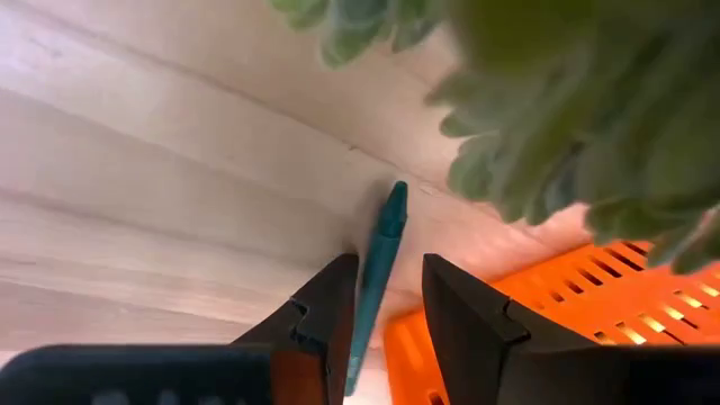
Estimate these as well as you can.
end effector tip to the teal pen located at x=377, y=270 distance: 0.6 cm.
